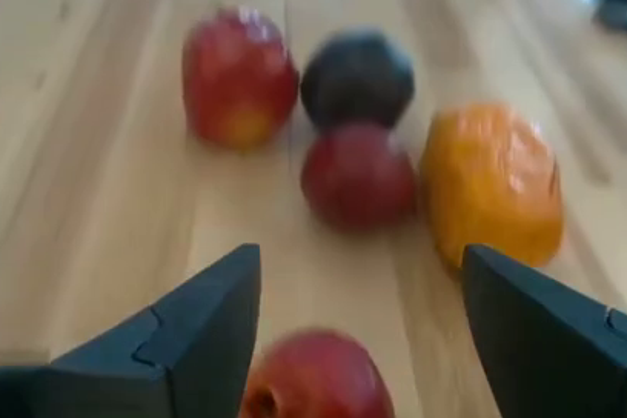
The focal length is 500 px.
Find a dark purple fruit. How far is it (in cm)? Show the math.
Pixel: (357, 82)
Endpoints: (301, 80), (412, 78)
Size in the image = √((412 − 301)² + (80 − 78)²) = 111 px
Actual size ≈ 5.4 cm
Depth = focal length × actual size ÷ size in the image = 500 × 5.4 ÷ 111 = 24.3 cm
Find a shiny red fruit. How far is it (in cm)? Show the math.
Pixel: (357, 172)
Endpoints: (303, 192), (411, 162)
Size in the image = √((411 − 303)² + (192 − 162)²) = 112 px
Actual size ≈ 4.7 cm
Depth = focal length × actual size ÷ size in the image = 500 × 4.7 ÷ 112 = 21.0 cm
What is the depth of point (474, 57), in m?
0.342
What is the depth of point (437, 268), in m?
0.220
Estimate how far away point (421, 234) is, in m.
0.231
